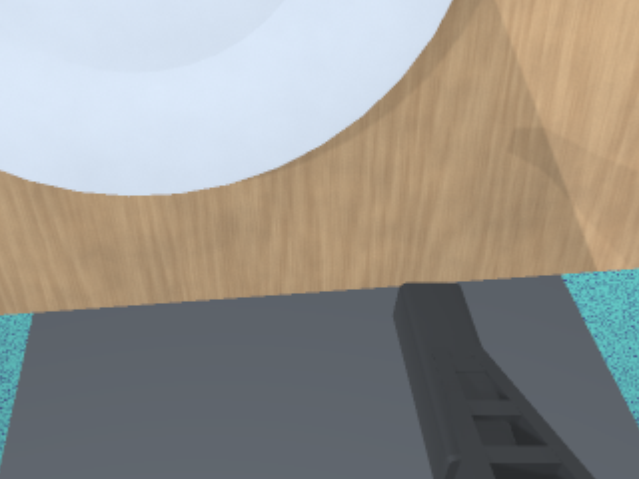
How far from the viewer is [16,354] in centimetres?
173.6

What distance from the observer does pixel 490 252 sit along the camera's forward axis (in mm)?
412

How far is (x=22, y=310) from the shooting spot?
15.87 inches

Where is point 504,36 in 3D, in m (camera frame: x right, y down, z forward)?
(0.074, -0.082, 0.329)

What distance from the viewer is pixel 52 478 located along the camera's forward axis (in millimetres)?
673

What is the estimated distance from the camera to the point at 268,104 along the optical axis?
0.322m

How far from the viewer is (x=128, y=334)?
0.786 meters

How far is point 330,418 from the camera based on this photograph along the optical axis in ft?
2.370

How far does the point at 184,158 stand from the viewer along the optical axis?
1.087ft

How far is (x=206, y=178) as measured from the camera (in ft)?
1.102
